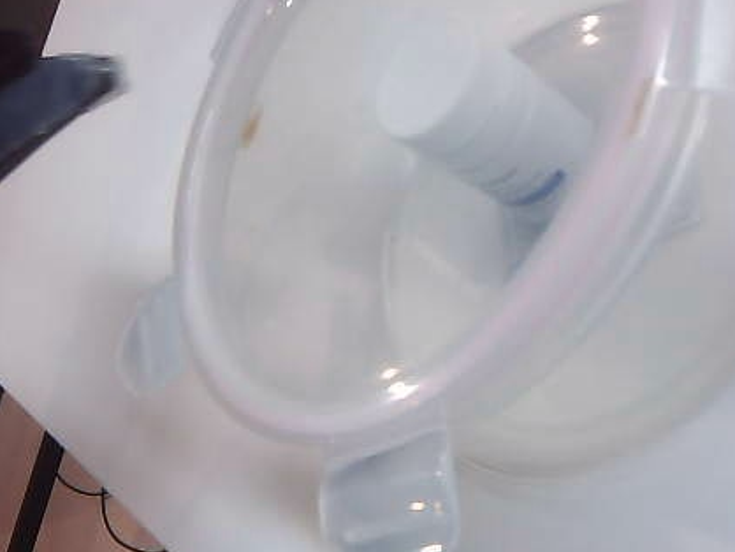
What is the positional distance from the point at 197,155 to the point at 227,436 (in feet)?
0.46

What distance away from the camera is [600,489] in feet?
0.66

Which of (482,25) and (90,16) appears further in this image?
(90,16)

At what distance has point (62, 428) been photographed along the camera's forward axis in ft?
1.47

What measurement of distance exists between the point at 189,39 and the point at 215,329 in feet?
1.02

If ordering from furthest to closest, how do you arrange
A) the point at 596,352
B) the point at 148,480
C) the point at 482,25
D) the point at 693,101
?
1. the point at 148,480
2. the point at 482,25
3. the point at 596,352
4. the point at 693,101

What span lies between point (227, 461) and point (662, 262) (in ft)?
0.64

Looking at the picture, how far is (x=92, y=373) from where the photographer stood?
442 millimetres

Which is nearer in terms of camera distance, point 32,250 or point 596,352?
point 596,352

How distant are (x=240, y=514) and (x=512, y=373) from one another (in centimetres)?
20.0

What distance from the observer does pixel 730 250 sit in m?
0.20

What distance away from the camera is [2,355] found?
0.56m

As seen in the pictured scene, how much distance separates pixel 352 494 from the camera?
0.16m

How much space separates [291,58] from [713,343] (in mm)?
139

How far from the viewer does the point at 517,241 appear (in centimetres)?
24.4

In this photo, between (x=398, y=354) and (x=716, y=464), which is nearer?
(x=716, y=464)

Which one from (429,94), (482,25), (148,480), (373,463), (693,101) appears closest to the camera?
(693,101)

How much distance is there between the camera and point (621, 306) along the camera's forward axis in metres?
0.21

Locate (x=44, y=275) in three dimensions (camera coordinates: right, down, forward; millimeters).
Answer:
(-220, -1, 542)

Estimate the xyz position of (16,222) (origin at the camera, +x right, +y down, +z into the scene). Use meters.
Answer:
(-0.273, -0.042, 0.620)

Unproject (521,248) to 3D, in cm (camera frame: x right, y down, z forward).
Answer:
(4.6, -0.8, 24.2)

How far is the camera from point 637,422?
200mm

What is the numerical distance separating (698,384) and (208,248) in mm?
133
